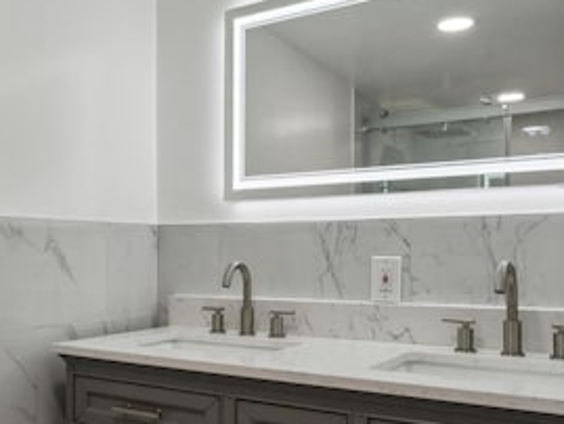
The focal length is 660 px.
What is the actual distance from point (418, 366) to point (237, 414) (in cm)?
54

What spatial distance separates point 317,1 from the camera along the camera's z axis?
7.32ft

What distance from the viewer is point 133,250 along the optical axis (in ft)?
7.50

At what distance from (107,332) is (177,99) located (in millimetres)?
904

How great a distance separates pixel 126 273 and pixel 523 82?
1.35 m

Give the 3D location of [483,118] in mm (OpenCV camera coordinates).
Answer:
(548, -256, 1975)

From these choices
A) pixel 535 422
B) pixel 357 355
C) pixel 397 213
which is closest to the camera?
pixel 535 422

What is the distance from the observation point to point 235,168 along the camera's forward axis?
7.59 feet

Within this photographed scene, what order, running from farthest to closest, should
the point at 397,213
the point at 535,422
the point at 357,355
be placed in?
the point at 397,213, the point at 357,355, the point at 535,422

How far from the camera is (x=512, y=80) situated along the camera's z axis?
1.94m

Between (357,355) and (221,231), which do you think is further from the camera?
(221,231)

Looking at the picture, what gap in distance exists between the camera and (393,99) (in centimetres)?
210

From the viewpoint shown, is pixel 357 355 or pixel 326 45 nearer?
pixel 357 355

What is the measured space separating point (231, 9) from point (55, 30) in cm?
64

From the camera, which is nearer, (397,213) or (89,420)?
(89,420)

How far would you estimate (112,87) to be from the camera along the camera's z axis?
2.27 meters

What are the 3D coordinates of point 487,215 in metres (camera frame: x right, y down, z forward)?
(0.55, 0.01, 1.92)

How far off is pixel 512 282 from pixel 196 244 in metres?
1.06

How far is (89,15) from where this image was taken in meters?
2.18

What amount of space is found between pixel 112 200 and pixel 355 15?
100cm

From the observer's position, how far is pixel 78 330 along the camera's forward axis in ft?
6.62

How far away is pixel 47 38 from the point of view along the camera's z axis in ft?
6.56

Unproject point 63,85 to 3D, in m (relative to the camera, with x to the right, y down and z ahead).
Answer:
(-0.70, -0.41, 2.05)
